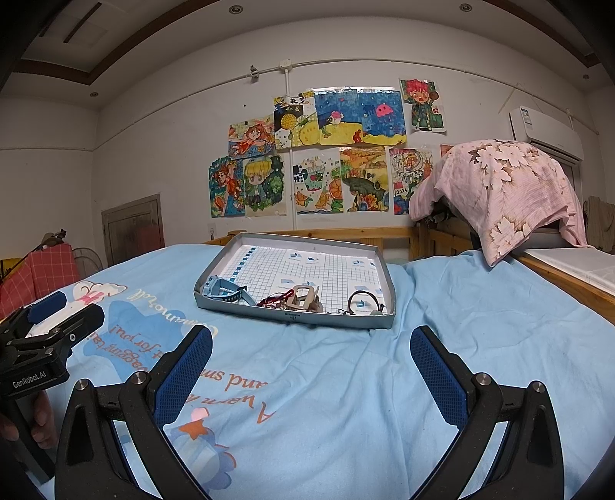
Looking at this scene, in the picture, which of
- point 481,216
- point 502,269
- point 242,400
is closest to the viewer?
point 242,400

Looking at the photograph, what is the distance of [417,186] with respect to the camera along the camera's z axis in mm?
1164

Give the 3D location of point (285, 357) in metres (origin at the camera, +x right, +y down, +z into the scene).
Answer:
(-0.032, 0.128, 0.292)

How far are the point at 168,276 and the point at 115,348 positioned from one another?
0.215 meters

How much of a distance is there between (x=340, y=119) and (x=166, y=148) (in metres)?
1.226

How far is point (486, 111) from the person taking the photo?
0.949m

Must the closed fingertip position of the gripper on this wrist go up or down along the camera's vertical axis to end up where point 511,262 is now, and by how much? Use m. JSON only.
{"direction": "up", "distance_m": 0.030}

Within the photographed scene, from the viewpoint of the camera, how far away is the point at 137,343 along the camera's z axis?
0.260 meters

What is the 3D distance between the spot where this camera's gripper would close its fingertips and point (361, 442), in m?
0.126

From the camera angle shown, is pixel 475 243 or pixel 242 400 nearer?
pixel 242 400

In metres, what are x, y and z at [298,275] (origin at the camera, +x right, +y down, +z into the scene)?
(-0.023, 0.033, 0.486)

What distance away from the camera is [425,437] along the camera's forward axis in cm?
14.0

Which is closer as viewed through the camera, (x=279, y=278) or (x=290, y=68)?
(x=279, y=278)

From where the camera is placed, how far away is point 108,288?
14.14 inches

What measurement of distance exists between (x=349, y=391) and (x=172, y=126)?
1.869 meters

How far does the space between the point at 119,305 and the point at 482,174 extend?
87.0cm

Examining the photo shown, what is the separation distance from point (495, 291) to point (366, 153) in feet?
3.474

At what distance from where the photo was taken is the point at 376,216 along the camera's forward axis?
1241mm

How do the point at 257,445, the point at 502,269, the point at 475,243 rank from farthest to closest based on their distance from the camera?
the point at 475,243 → the point at 502,269 → the point at 257,445

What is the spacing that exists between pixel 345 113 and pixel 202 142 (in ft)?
3.010

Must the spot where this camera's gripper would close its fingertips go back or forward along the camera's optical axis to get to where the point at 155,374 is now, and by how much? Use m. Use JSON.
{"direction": "back", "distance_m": 0.066}

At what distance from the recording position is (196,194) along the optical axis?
1389 mm

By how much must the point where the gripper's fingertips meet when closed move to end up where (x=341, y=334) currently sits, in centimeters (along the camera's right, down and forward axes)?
(4.8, 7.7, 22.0)

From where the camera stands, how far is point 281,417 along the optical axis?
0.187 meters

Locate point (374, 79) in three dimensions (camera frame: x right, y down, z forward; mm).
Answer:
(382, -1053, 1049)

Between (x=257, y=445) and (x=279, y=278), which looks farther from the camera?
(x=279, y=278)

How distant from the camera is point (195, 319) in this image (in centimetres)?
35.7
